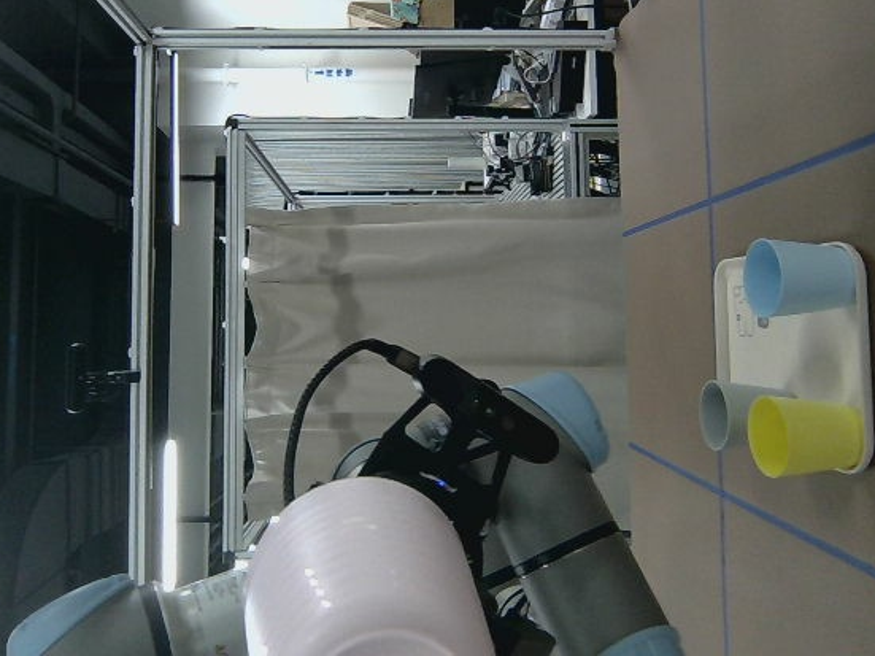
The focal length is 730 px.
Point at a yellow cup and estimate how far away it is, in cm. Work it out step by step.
Location: (796, 434)
Endpoints: (805, 399), (805, 472)
Size in the image = 472 - 399 = 73 px
Physical size ≈ 6.6 cm
Distance = focal length * physical size / size in the image = 730 * 6.6 / 73 = 66.0 cm
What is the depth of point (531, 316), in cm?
198.8
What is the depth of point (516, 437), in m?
0.416
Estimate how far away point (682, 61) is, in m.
1.119
